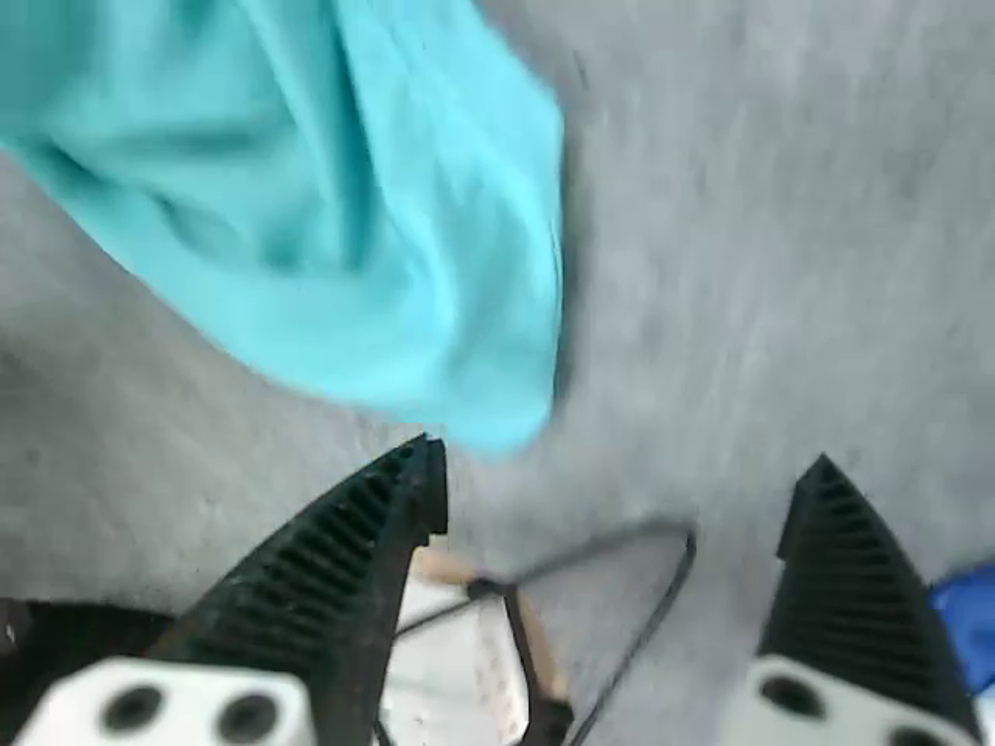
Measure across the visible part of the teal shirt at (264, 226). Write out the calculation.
True span ≈ 14.5 cm
Endpoints: (80, 226), (562, 226)
Span in the image = 562 - 80 = 482 px
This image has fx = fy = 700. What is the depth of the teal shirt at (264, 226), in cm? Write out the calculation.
Distance from the camera = focal length * true span / span in the image = 700 * 14.5 / 482 = 21.1 cm
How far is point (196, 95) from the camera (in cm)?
20.0
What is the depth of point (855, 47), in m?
0.190
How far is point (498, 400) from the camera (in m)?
0.232
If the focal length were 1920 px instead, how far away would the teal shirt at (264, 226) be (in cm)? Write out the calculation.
Distance from the camera = focal length * true span / span in the image = 1920 * 14.5 / 482 = 57.8 cm
